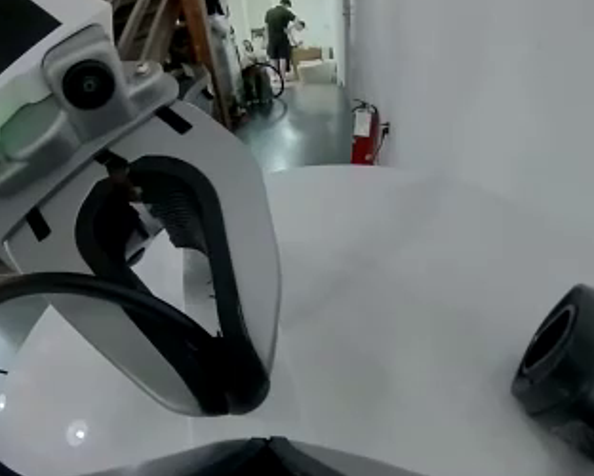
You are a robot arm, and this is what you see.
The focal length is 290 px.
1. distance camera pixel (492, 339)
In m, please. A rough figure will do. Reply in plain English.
In this image, the depth of pixel (492, 339) is roughly 0.16 metres.
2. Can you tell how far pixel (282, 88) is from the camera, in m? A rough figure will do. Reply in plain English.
From the viewpoint of this photo, pixel (282, 88) is 3.65 metres away.
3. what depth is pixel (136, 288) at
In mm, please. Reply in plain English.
From the viewpoint of this photo, pixel (136, 288) is 94 millimetres away.
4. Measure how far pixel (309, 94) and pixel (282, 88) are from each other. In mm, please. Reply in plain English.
The 3D distance between pixel (309, 94) and pixel (282, 88) comes to 366 millimetres.
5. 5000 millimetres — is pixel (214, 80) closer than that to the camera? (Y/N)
Y
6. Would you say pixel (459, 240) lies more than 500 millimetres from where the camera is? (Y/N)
N
